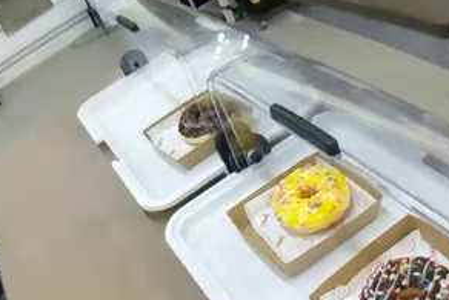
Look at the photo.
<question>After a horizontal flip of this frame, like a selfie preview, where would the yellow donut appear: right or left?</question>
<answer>Left</answer>
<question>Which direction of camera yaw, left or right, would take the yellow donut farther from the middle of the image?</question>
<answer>Left</answer>
